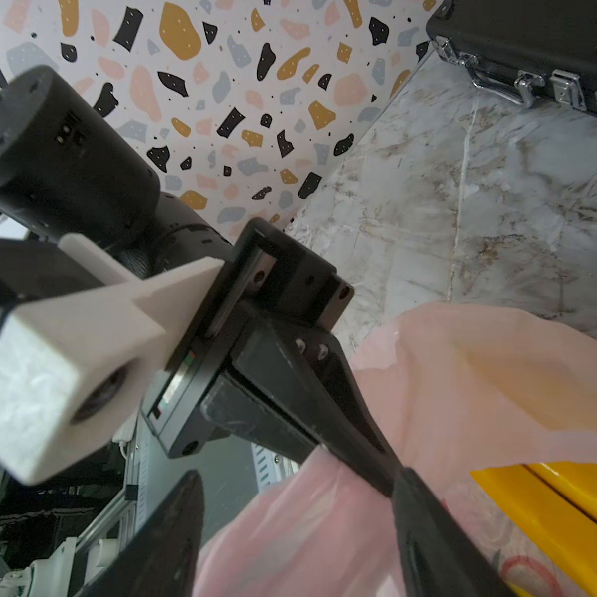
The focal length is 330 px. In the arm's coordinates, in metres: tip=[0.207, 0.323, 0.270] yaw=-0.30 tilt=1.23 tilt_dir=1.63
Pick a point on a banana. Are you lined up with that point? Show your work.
Banana: pixel (555, 520)
Going straight down, the gripper lands at: (527, 526)
Error right in the picture ~ 0.017 m
Error up in the picture ~ 0.003 m
Picture right, in the arm's axes = (cos(yaw), sin(yaw)) = (cos(-0.30), sin(-0.30)) = (0.955, -0.296)
Picture up, in the arm's axes = (-sin(yaw), cos(yaw)) = (0.296, 0.955)
Move = error right * picture right + error up * picture up = 0.017 * (0.955, -0.296) + 0.003 * (0.296, 0.955) = (0.017, -0.002) m
New position = tip + move = (0.207, 0.323) + (0.017, -0.002) = (0.224, 0.321) m
Length of the move = sqrt(0.017**2 + (-0.002)**2) = 0.017 m
Lined up (within 0.02 m)? 0.017 < 0.02, so yes
